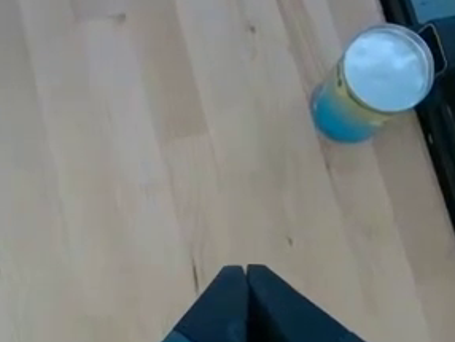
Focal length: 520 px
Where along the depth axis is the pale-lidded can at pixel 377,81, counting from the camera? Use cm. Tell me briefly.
From the lens, the pale-lidded can at pixel 377,81 is about 37.1 centimeters away.
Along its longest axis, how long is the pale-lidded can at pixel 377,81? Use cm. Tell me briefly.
At full length, the pale-lidded can at pixel 377,81 measures close to 10.8 centimeters.
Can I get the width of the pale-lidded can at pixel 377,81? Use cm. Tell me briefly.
The estimated width of the pale-lidded can at pixel 377,81 is 5.7 centimeters.
